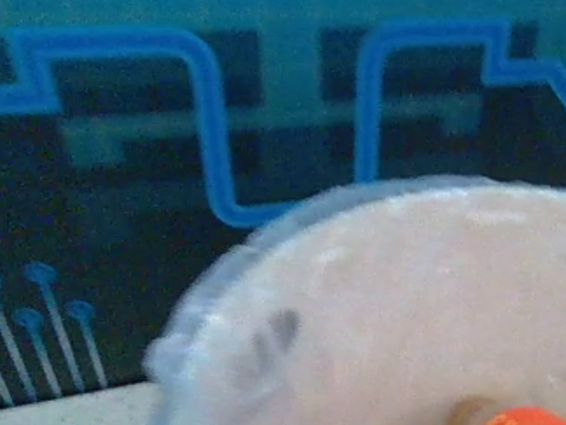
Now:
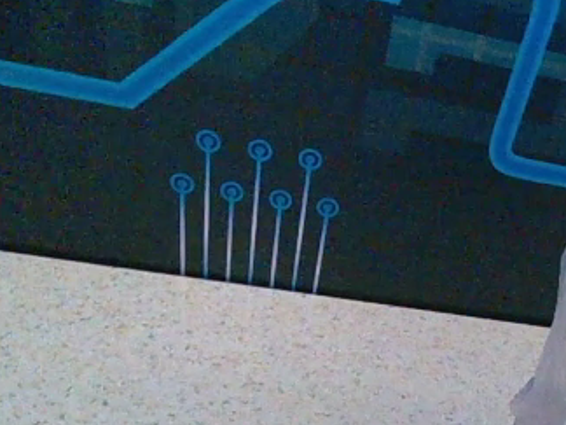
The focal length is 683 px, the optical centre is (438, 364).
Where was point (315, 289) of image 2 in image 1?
[104, 385]
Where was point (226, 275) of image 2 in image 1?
[7, 402]
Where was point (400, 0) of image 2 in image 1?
[60, 106]
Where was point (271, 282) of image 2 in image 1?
[57, 393]
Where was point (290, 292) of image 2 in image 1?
[80, 396]
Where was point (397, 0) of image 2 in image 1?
[56, 107]
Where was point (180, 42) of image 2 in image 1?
out of view
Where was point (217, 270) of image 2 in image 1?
out of view
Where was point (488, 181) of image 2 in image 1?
[226, 237]
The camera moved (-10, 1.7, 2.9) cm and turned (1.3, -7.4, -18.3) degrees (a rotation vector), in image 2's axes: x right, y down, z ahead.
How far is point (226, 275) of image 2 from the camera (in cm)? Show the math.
In image 1: (7, 402)
Lens distortion: too large to triangulate
Estimated depth ≈ 57.5 cm
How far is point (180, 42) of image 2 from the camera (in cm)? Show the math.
In image 1: out of view, so can't triangulate
Estimated depth ≈ 44.0 cm
